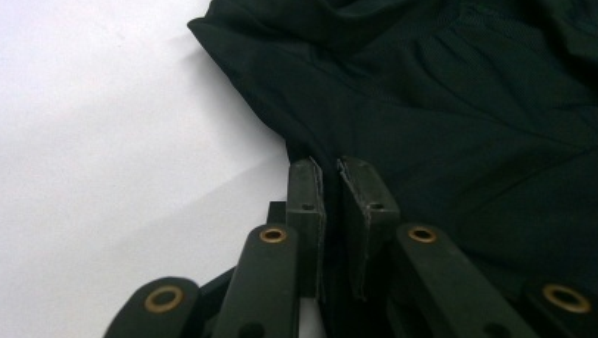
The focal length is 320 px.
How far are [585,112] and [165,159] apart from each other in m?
0.160

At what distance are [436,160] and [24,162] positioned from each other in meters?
0.135

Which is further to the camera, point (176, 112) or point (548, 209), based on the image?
point (176, 112)

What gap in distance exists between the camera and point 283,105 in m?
0.101

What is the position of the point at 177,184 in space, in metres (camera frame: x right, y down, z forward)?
(-0.042, 0.005, 0.110)

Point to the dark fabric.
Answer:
[461, 102]

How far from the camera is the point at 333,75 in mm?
114

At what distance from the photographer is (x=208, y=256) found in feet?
0.330

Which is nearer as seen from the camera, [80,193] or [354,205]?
[354,205]

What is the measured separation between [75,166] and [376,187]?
0.099m

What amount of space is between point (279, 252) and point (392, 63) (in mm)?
91

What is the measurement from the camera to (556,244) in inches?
3.67

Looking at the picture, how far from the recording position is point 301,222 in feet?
0.245

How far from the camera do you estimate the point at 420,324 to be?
63mm

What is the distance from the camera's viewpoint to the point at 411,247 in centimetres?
6.5

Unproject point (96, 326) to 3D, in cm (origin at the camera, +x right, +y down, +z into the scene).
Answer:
(-5.6, 4.4, 8.8)

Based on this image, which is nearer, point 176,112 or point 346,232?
point 346,232

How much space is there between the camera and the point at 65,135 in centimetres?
11.2
